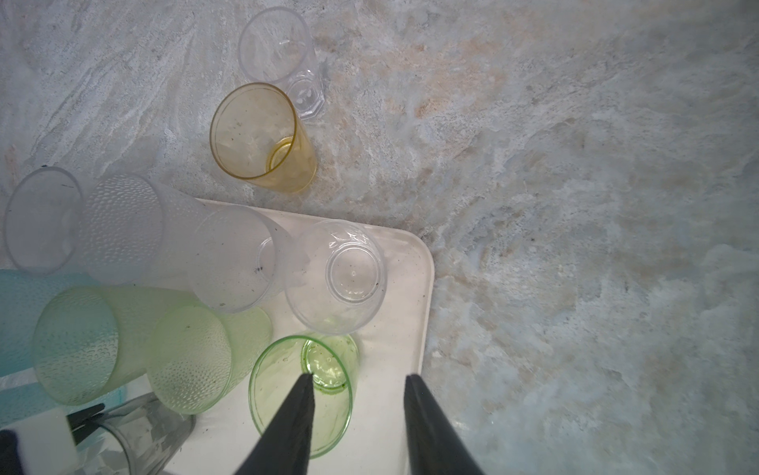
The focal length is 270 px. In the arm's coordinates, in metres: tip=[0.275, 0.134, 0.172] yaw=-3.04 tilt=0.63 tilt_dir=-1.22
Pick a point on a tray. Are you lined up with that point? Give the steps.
Tray: pixel (370, 451)
Going straight down, the gripper lands at: (386, 319)
Offset right in the image ≈ -0.016 m
Offset up in the image ≈ -0.108 m
Image right, in the arm's axes = (cos(yaw), sin(yaw)) = (cos(-3.04), sin(-3.04)) = (-0.995, -0.101)
Image up, in the arm's axes = (-sin(yaw), cos(yaw)) = (0.101, -0.995)
Move = offset right × image right + offset up × image up = -0.016 × (-0.995, -0.101) + (-0.108) × (0.101, -0.995) = (0.005, 0.109) m
Goal = tip + move = (0.275, 0.134) + (0.005, 0.109) = (0.280, 0.243) m
Distance to move = √(0.005² + 0.109²) = 0.109 m
Lined up (within 0.02 m)? 0.109 ≥ 0.02, so no
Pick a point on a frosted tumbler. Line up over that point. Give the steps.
Frosted tumbler: pixel (206, 347)
Going straight down, the gripper lands at: (386, 319)
Offset right in the image ≈ -0.123 m
Offset up in the image ≈ -0.010 m
Image right, in the arm's axes = (cos(yaw), sin(yaw)) = (cos(-3.04), sin(-3.04)) = (-0.995, -0.101)
Image up, in the arm's axes = (-sin(yaw), cos(yaw)) = (0.101, -0.995)
Move = offset right × image right + offset up × image up = -0.123 × (-0.995, -0.101) + (-0.010) × (0.101, -0.995) = (0.121, 0.022) m
Goal = tip + move = (0.275, 0.134) + (0.121, 0.022) = (0.396, 0.156) m
Distance to move = √(0.121² + 0.022²) = 0.123 m
Lined up before moving (within 0.02 m)? 0.123 ≥ 0.02, so no
